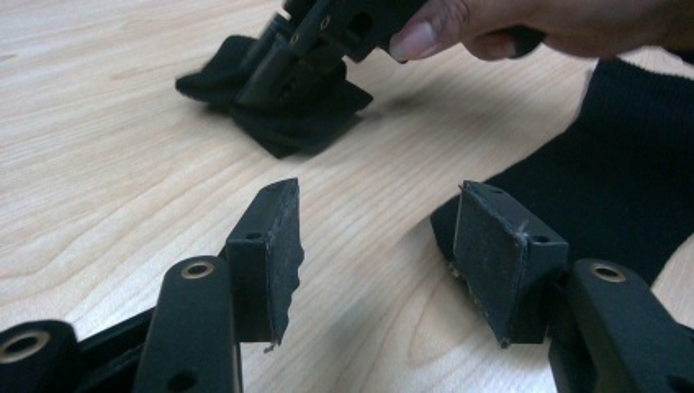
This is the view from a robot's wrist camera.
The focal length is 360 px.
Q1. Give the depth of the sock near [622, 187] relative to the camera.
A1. That's 7.5 inches.

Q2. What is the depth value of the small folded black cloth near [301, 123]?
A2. The depth is 7.2 inches.

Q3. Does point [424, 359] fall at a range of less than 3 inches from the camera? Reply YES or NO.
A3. NO

